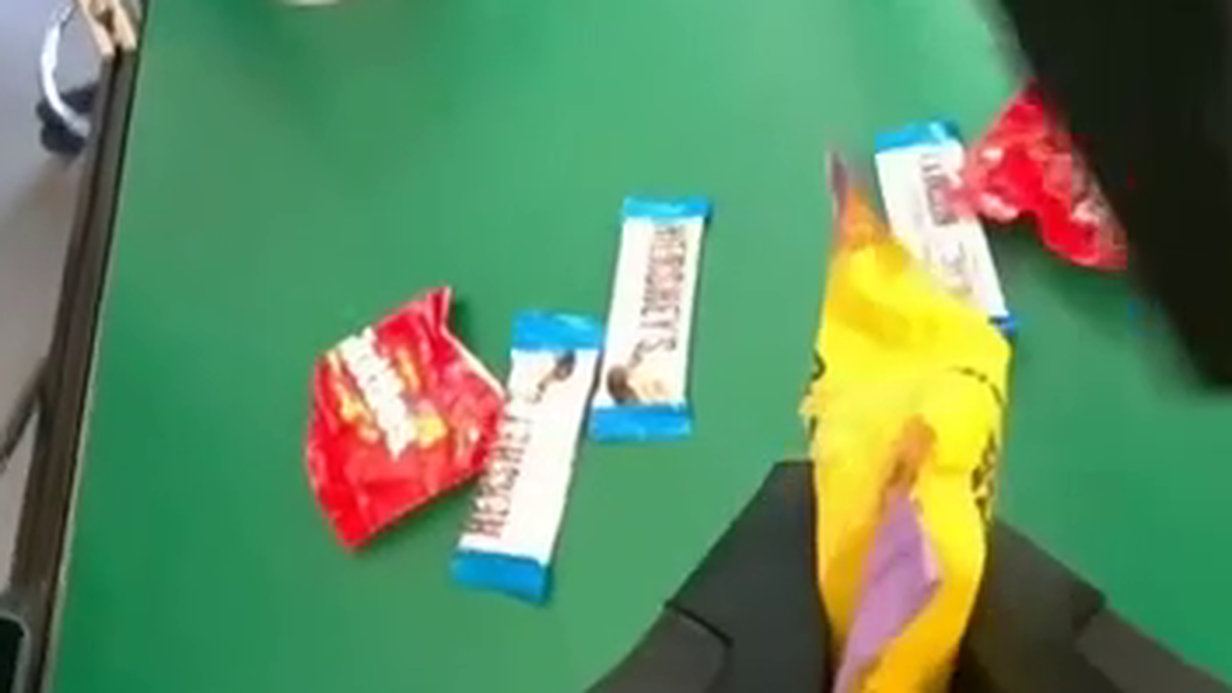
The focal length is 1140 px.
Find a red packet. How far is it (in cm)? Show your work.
Location: (404, 418)
Edge pixels: (309, 466), (482, 367)
Span in the image = sqrt((482 - 309)^2 + (466 - 367)^2) = 199 px
Actual span ≈ 6.9 cm
Distance = focal length * actual span / span in the image = 1140 * 6.9 / 199 = 39.5 cm
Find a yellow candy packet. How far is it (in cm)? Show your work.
Location: (911, 467)
Edge pixels: (818, 550), (982, 569)
Span in the image = sqrt((982 - 818)^2 + (569 - 550)^2) = 165 px
Actual span ≈ 1.2 cm
Distance = focal length * actual span / span in the image = 1140 * 1.2 / 165 = 8.3 cm
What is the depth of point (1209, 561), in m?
0.308
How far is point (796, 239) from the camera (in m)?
0.394
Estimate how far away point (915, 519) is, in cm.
7.9
